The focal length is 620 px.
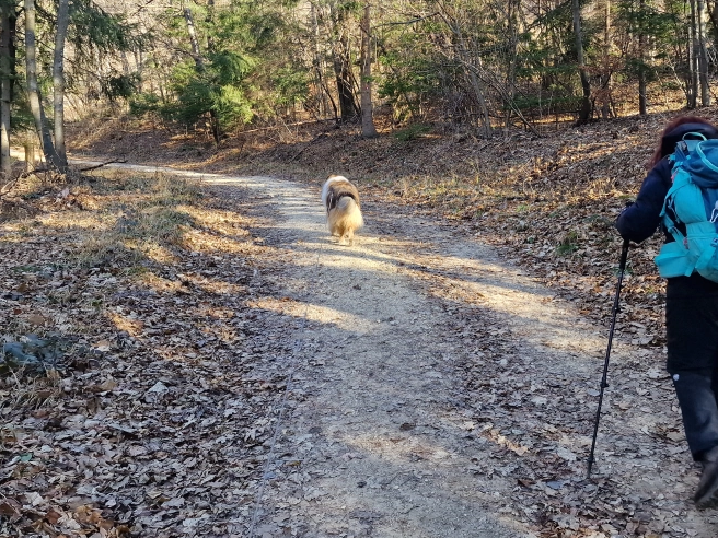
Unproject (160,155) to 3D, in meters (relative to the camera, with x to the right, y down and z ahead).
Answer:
(-10.61, -6.15, 33.91)

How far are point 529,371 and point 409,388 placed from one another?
1114mm

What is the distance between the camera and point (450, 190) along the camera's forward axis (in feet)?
46.9

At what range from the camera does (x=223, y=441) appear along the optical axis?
4990 millimetres

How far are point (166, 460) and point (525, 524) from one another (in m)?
2.56

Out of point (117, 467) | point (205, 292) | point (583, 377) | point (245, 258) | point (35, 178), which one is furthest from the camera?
point (35, 178)

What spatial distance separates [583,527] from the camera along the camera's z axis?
11.8 ft

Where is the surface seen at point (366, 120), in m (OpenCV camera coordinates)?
(0.29, -5.80, 23.95)

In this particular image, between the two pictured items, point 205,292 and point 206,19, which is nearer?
point 205,292

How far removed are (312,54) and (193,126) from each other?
35.3 feet

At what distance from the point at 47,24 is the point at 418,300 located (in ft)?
58.9

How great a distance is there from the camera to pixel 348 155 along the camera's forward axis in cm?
2267

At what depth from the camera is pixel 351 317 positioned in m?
7.29

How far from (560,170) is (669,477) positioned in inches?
390

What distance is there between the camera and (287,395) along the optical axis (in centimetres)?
562

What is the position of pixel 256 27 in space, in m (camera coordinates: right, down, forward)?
(-4.00, -9.50, 24.14)

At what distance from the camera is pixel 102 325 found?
668cm

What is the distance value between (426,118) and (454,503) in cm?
1984

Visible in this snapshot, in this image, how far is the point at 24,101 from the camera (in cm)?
2143

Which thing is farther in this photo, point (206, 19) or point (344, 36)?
point (206, 19)

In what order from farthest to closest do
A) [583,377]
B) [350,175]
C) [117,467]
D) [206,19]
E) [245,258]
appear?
1. [206,19]
2. [350,175]
3. [245,258]
4. [583,377]
5. [117,467]

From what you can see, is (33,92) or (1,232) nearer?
(1,232)

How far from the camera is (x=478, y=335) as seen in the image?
21.3ft
